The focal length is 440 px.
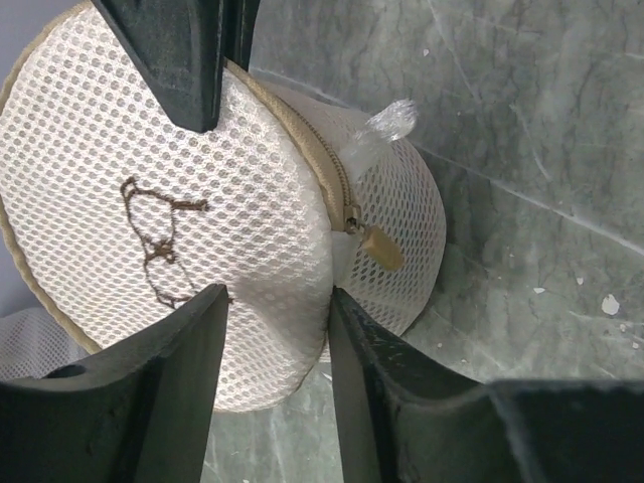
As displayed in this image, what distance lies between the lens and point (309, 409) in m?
0.289

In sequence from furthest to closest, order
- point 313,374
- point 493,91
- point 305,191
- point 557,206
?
point 313,374, point 493,91, point 557,206, point 305,191

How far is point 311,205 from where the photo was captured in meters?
0.128

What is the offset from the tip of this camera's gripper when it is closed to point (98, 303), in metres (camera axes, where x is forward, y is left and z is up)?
(0.030, 0.080, -0.008)

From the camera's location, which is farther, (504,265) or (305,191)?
(504,265)

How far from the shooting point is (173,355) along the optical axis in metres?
0.089

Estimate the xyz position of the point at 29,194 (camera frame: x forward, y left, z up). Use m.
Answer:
(0.165, 0.117, 0.019)

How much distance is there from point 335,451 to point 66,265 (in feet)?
0.639

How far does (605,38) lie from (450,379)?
21.4 centimetres

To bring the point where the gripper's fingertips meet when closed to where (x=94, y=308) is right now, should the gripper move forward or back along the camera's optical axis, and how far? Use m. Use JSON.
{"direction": "forward", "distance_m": 0.032}

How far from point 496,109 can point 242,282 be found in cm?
17.4

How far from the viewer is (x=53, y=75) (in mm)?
140

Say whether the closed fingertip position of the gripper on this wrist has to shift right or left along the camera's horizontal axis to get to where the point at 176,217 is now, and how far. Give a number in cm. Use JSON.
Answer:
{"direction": "left", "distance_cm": 3.4}

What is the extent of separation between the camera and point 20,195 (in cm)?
16.7

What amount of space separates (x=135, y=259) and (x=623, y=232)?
0.208 metres

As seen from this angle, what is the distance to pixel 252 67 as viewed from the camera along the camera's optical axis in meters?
0.365

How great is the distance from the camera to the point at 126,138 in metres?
0.140

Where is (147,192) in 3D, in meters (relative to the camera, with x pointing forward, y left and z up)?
(0.146, 0.060, 0.017)

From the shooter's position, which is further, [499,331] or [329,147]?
[499,331]

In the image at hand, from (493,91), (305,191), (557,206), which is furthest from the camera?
(493,91)

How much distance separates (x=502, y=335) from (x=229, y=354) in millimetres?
140

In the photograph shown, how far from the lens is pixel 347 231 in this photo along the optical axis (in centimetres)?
13.6

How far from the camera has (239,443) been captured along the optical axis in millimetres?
323

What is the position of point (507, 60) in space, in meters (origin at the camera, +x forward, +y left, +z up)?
(0.238, -0.099, 0.097)

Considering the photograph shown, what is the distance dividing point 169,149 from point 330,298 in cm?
7.1

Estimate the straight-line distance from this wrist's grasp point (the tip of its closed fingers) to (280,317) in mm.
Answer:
8

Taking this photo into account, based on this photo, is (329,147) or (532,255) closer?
(329,147)
